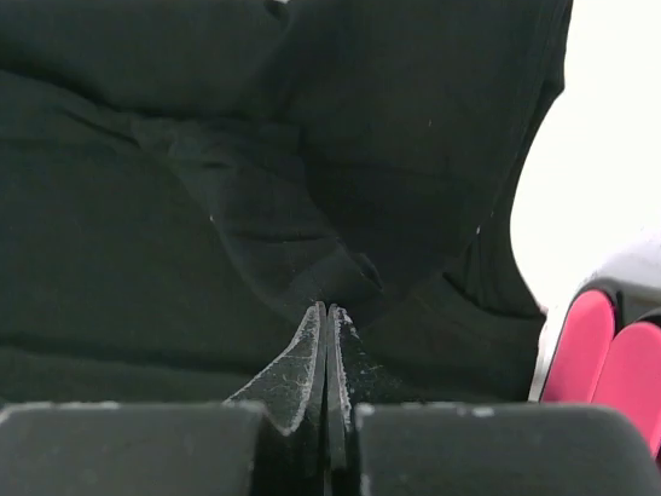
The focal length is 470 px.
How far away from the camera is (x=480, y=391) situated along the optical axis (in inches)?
12.37

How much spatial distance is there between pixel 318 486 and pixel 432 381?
26.7cm

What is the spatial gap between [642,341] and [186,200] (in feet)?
0.864

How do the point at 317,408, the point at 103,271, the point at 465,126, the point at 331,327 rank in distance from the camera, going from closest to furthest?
the point at 317,408 → the point at 331,327 → the point at 465,126 → the point at 103,271

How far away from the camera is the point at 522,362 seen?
1.007ft

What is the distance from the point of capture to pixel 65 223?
0.310 m

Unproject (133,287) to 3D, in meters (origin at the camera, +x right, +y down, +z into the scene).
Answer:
(-0.132, 0.026, 0.315)

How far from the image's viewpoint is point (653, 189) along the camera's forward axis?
0.947 feet

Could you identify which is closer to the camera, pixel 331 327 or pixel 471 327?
pixel 331 327

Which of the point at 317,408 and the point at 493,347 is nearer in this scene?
the point at 317,408

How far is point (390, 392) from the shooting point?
0.271ft

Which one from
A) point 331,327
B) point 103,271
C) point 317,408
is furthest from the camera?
point 103,271

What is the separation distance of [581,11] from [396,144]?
130mm

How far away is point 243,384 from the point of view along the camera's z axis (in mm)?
323

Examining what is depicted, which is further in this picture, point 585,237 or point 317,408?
point 585,237

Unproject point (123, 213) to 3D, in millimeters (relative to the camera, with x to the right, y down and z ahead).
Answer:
(-134, -22, 306)

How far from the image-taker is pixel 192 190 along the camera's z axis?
27.1 centimetres

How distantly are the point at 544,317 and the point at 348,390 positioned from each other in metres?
0.259

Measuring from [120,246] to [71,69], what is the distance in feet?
0.369

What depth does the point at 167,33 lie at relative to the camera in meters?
0.285

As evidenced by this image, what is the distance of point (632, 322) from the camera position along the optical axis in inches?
9.06

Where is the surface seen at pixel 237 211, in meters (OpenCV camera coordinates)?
(-0.047, -0.019, 0.240)

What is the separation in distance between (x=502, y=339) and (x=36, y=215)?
1.036 feet
